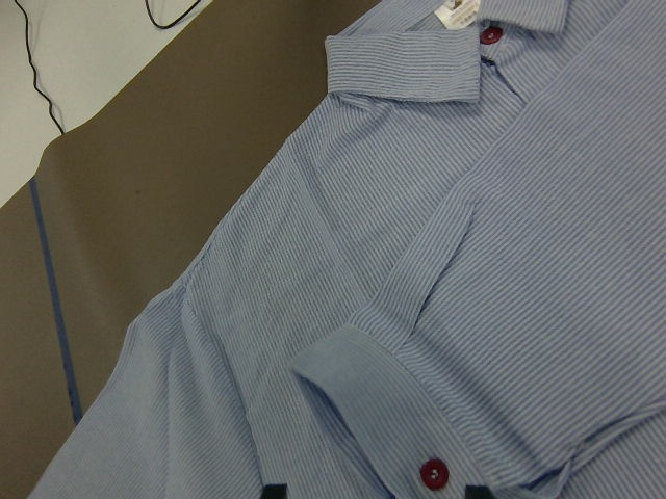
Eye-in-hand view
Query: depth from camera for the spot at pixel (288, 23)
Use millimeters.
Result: 376 millimeters.
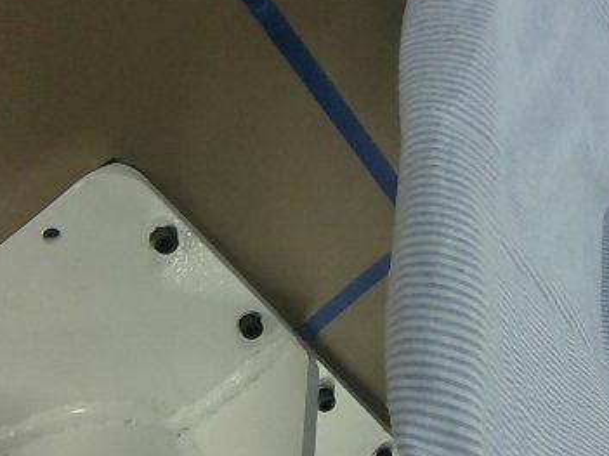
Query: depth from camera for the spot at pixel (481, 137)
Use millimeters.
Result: 185 millimeters.
